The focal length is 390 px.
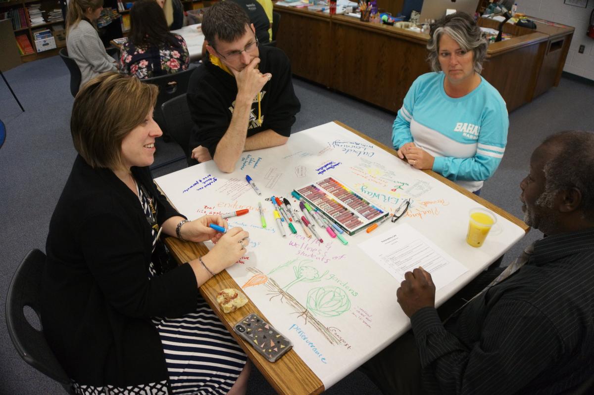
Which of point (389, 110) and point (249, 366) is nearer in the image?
point (249, 366)

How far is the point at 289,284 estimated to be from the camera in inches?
44.8

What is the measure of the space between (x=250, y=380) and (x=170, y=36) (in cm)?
241

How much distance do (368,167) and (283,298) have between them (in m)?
0.79

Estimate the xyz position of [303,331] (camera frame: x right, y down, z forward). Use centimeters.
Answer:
(2, 34, 101)

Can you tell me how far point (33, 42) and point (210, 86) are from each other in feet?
16.1

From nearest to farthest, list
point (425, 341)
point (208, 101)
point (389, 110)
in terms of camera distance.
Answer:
point (425, 341)
point (208, 101)
point (389, 110)

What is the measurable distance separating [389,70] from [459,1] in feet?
2.87

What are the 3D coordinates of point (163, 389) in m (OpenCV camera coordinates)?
(-0.39, 0.56, 1.15)

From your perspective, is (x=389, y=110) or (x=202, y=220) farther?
(x=389, y=110)

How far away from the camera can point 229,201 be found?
149 centimetres

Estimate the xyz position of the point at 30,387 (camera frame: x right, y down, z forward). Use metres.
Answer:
(-1.16, 0.83, 1.72)

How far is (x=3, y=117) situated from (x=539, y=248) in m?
4.73

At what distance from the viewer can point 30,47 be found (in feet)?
17.1

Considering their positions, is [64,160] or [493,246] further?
[64,160]

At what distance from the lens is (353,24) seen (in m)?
3.91

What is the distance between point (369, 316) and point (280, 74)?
1.24 m

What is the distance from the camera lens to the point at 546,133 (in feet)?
11.9

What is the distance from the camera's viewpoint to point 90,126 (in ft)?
3.62

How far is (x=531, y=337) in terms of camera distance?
0.82 meters

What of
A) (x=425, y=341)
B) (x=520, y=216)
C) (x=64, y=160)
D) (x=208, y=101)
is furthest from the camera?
(x=64, y=160)

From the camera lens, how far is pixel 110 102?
1106 millimetres

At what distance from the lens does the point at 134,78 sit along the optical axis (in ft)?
3.97
